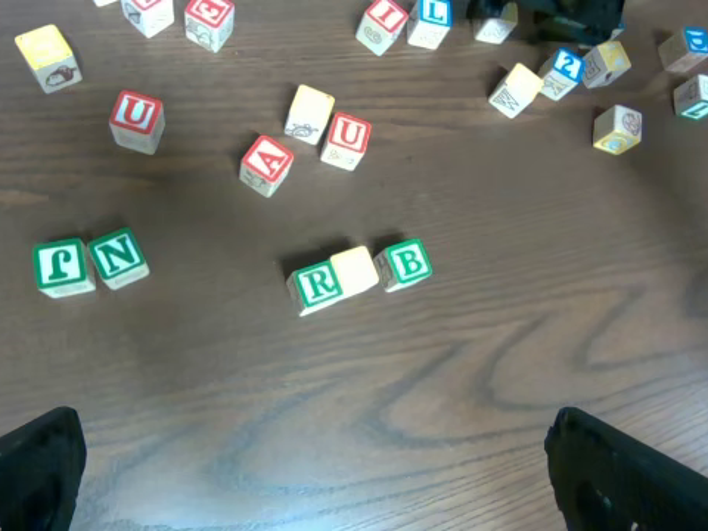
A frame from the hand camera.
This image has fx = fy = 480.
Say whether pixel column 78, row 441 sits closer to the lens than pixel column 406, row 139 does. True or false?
True.

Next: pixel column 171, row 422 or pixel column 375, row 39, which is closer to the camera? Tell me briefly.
Pixel column 171, row 422 sits closer.

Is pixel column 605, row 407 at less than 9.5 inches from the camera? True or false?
False.

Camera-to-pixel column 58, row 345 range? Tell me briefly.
12.1 inches.

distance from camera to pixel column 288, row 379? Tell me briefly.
Estimated at 13.6 inches.

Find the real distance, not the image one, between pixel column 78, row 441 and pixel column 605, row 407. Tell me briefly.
About 16.9 inches, straight-line.

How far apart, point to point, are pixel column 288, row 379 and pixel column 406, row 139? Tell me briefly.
Around 9.1 inches, point to point.

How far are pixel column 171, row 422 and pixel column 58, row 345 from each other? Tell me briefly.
About 3.7 inches apart.

